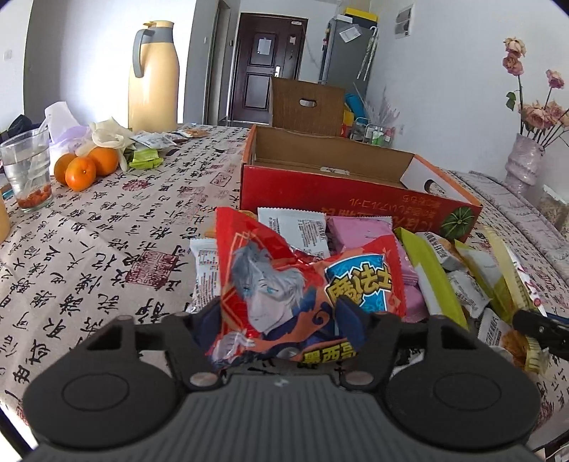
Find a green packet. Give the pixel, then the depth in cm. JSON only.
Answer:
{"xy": [434, 281], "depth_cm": 20.3}

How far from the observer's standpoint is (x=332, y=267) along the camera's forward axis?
0.17 m

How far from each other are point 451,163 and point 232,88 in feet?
13.57

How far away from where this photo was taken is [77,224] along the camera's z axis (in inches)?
9.46

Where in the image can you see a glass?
(27, 167)

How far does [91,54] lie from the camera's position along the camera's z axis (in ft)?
6.29

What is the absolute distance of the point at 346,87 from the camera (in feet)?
8.89

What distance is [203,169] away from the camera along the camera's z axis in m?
0.42

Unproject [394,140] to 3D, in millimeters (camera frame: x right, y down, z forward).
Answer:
(930, -799, 1968)

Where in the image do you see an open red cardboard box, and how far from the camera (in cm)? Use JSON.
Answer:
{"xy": [320, 188], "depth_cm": 27.1}

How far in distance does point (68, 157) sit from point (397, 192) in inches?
18.78

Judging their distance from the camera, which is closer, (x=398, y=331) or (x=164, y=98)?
(x=398, y=331)

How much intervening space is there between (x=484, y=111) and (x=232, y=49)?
4.24m

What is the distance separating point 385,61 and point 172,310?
9.601 ft

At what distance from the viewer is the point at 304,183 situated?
10.51 inches

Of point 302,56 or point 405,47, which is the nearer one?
point 405,47

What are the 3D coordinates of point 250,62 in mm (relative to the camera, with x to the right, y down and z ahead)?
(-564, -3086, 3951)

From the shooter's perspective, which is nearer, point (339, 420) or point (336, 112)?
point (339, 420)

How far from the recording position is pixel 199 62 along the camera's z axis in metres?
2.51

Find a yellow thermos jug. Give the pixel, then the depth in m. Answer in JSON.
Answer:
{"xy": [155, 78], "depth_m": 0.506}

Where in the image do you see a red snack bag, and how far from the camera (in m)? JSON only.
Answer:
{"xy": [285, 270], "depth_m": 0.146}

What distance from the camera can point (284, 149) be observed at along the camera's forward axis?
0.47 metres
